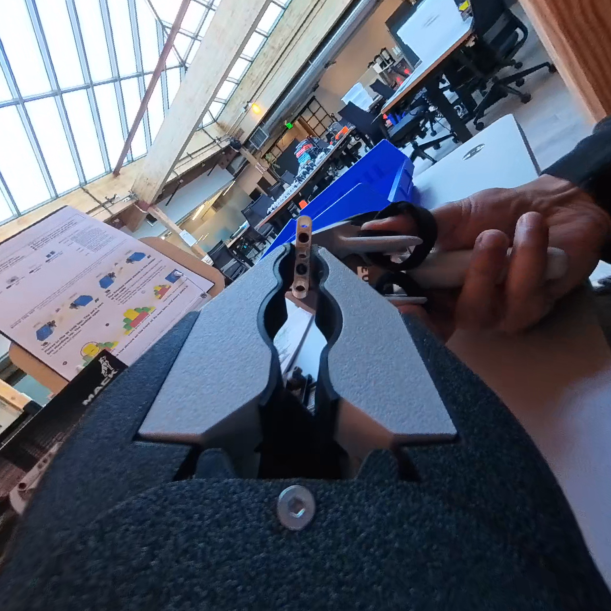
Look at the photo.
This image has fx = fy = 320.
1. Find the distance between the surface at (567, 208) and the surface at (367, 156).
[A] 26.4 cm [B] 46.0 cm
[B]
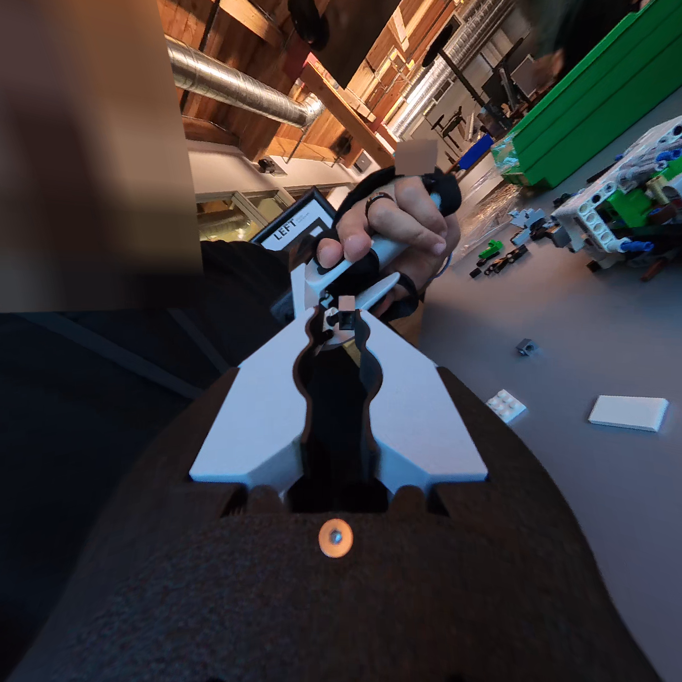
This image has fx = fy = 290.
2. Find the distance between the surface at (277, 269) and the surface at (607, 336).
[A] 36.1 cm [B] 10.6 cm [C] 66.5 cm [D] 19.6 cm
[A]
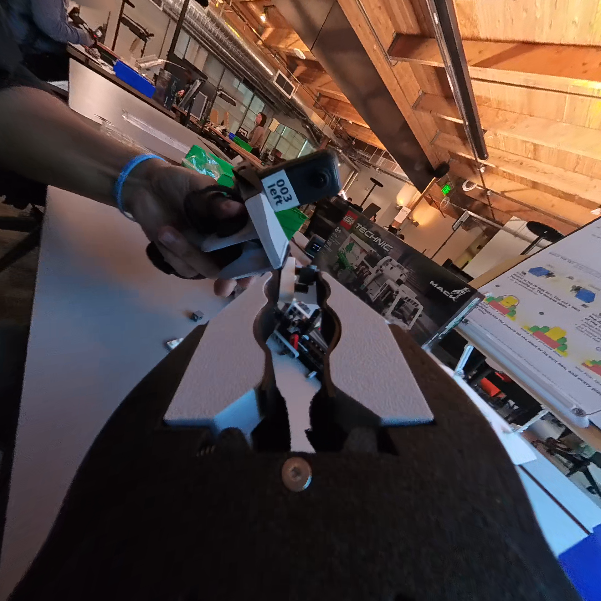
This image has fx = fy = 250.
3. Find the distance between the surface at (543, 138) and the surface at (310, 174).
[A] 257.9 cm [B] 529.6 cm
[B]
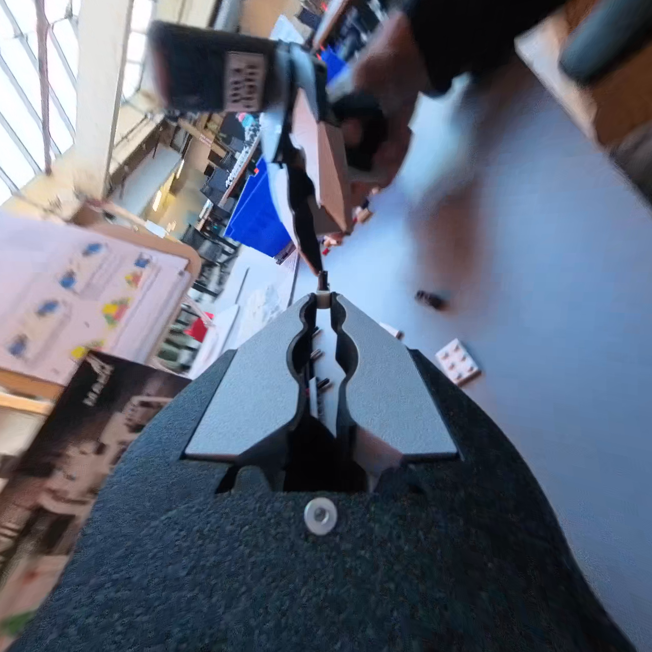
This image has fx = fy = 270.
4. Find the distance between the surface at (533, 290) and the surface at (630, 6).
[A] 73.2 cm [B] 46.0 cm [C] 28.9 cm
[C]
